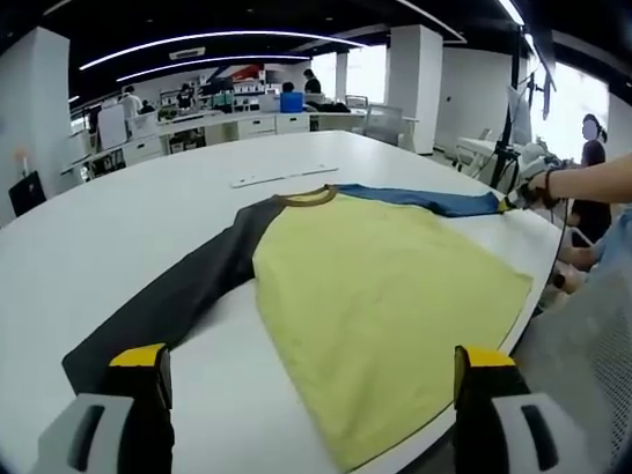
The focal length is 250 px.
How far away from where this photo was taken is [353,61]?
520.4 centimetres

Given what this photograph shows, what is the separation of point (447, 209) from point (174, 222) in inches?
21.26

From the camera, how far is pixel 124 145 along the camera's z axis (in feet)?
5.049

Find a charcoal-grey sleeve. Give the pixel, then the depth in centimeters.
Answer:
[177, 298], 24.8 centimeters

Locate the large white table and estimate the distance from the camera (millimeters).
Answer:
(102, 241), 346 millimeters

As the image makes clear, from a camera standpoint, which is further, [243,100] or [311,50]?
[311,50]

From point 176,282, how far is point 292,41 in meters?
7.284

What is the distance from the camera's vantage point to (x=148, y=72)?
394.5cm

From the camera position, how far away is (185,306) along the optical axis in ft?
0.784

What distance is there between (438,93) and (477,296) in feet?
16.401

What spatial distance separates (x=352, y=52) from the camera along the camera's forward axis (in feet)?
16.847

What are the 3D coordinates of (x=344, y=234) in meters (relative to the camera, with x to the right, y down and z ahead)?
(0.043, -0.005, 0.367)

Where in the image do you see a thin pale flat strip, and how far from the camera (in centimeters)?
(281, 178), 58.2 centimeters

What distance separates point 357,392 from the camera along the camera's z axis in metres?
0.174

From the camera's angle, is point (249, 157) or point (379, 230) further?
point (249, 157)

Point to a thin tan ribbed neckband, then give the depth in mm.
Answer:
(308, 197), 481 mm

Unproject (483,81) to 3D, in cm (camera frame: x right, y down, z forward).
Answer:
(333.4, -313.6, 325.4)

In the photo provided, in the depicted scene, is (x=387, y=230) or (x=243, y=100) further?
(x=243, y=100)

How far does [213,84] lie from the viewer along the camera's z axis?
4.546 m

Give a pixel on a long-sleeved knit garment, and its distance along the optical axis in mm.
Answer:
[380,293], 270 mm

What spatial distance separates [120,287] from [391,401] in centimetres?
35.8

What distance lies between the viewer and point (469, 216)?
0.459 m
